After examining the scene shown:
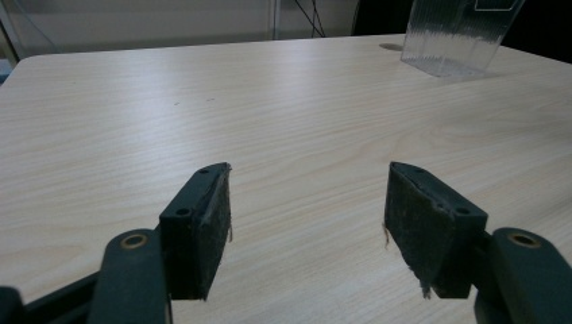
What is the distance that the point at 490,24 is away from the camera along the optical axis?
14.52 inches

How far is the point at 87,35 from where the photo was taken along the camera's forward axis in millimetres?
1265

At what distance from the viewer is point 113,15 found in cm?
126.7

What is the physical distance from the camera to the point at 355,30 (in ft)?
5.021

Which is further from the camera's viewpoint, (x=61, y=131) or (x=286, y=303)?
(x=61, y=131)

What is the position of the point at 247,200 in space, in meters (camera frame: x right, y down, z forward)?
(-0.024, 0.024, 0.184)

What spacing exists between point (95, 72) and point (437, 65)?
1.403 feet

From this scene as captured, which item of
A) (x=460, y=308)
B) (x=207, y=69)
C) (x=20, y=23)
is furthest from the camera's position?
(x=20, y=23)

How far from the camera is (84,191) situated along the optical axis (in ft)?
0.591

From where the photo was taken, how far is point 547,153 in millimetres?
258

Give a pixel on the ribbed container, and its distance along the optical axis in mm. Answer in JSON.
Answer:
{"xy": [459, 34], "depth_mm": 364}

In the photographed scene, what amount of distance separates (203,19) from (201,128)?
1.410 m

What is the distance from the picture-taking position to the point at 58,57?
36.4 centimetres

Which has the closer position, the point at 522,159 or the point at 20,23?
the point at 522,159

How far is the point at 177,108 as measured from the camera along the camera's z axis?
10.88 inches

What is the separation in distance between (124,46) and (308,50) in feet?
4.066

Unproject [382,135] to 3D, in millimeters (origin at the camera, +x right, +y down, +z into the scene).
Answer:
(86, -24, 262)

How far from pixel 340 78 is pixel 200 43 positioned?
133.5 cm
